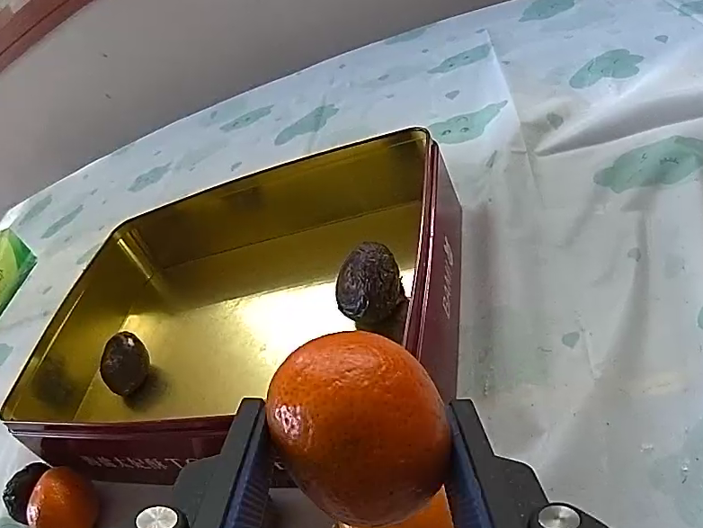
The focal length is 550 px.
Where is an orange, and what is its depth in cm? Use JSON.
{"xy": [359, 427], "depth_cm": 9.7}
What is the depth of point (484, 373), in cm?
21.4
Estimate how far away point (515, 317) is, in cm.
22.9
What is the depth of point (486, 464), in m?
0.094
